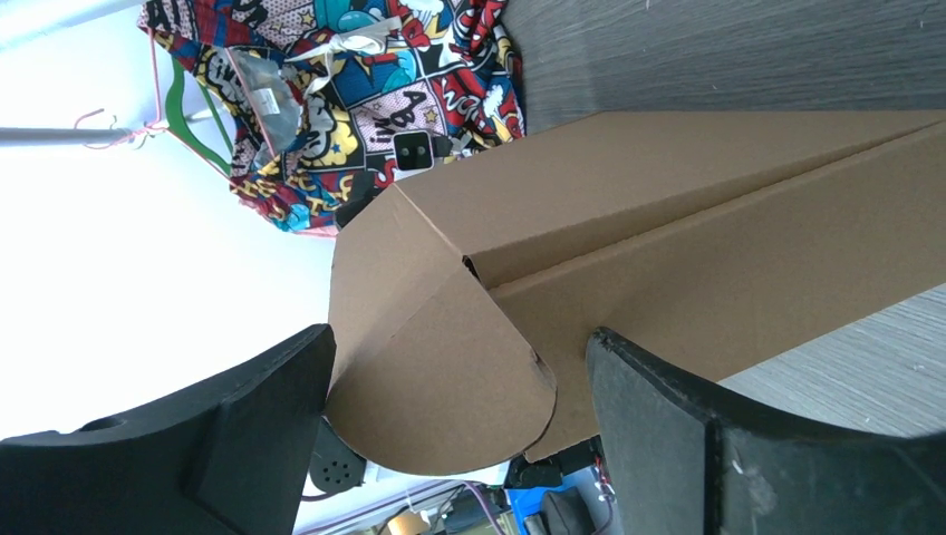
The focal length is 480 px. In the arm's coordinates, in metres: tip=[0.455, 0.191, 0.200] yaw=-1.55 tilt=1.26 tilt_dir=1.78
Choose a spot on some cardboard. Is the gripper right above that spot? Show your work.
Cardboard: pixel (717, 233)
Spot straight below the gripper: (938, 186)
Error right in the image ≈ 0.004 m
Error up in the image ≈ 0.025 m, after correcting for the viewing angle (in raw pixels, the point is below the landing spot)
Image right, in the arm's axes = (cos(yaw), sin(yaw)) = (cos(-1.55), sin(-1.55)) = (0.021, -1.000)
Image up, in the arm's axes = (-sin(yaw), cos(yaw)) = (1.000, 0.021)
Move = error right * image right + error up * image up = 0.004 * (0.021, -1.000) + 0.025 * (1.000, 0.021) = (0.025, -0.003) m
New position = tip + move = (0.455, 0.191) + (0.025, -0.003) = (0.480, 0.188) m
Length of the move = sqrt(0.025^2 + (-0.003)^2) = 0.025 m
Lined up (within 0.02 m)? 0.025 >= 0.02, so no
